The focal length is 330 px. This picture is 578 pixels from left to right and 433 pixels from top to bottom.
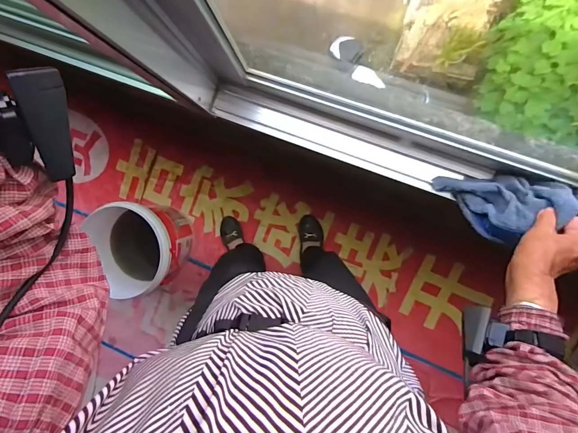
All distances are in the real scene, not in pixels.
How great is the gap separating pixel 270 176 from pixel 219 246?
13.46 inches

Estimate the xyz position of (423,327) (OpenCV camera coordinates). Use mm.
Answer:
(496, 414, 1293)

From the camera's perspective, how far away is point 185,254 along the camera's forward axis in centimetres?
120.7

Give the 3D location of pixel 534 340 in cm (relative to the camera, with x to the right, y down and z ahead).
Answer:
(27.2, 13.9, 39.8)

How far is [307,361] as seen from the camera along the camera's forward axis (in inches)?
10.22

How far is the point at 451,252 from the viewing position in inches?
49.62

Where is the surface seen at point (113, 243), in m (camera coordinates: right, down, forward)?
(-0.633, 0.097, 1.129)

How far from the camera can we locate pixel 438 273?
1275 millimetres

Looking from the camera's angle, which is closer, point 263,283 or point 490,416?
point 490,416

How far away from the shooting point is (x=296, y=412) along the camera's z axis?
0.215 metres

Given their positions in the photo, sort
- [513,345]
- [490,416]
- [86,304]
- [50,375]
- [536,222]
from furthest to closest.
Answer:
[536,222] → [513,345] → [490,416] → [86,304] → [50,375]

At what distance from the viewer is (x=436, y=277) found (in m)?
1.277

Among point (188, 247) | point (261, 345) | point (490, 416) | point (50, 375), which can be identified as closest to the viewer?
point (50, 375)

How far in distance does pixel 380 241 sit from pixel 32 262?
1184mm

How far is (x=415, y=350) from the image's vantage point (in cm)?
129.1

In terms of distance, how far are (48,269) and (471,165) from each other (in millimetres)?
653

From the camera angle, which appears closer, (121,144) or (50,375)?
(50,375)

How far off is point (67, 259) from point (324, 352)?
22.2 centimetres

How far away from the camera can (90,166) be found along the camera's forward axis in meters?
1.261

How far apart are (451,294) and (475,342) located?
948mm

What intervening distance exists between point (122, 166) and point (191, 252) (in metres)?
0.445

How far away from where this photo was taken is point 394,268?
1.289m

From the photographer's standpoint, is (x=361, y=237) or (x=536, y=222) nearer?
(x=536, y=222)
